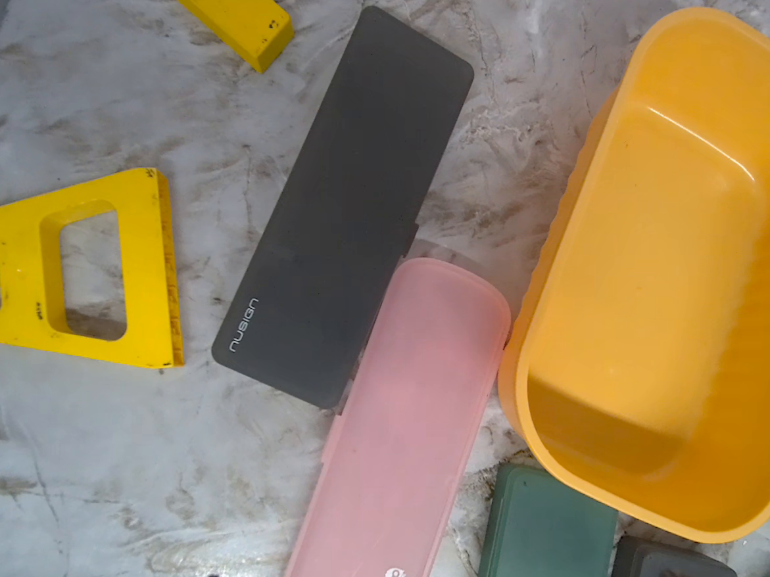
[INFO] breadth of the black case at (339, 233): 70 mm.
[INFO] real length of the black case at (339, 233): 194 mm.
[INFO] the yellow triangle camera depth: 212 mm.
